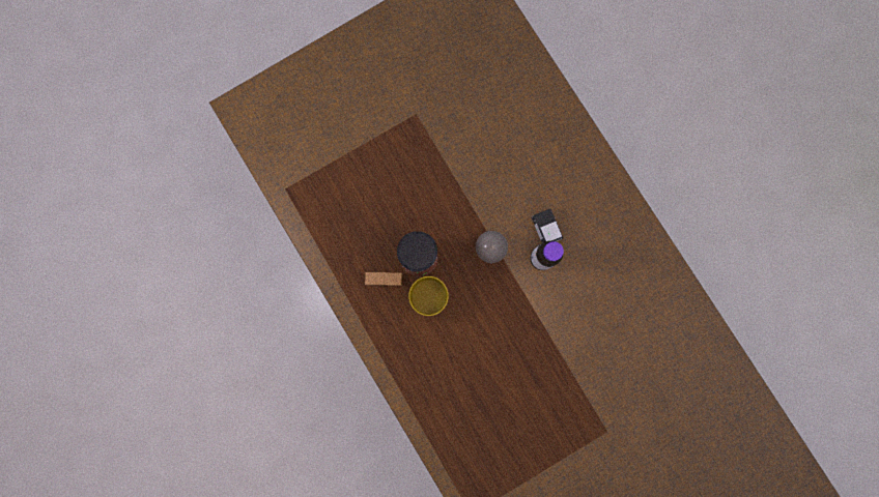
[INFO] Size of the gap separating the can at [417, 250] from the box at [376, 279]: 0.8 cm
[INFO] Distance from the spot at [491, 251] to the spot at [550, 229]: 11.8 cm
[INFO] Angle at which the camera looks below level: 84 deg
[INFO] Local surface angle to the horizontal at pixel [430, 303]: 0 deg
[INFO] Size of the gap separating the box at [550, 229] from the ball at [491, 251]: 6.1 cm
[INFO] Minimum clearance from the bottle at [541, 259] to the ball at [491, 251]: 4.4 cm
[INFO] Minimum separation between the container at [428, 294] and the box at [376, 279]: 2.0 cm
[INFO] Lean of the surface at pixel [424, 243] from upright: 90 deg
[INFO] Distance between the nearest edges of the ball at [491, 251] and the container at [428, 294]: 7.8 cm
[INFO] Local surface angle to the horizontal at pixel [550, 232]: 0 deg
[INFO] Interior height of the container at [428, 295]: 4.9 cm
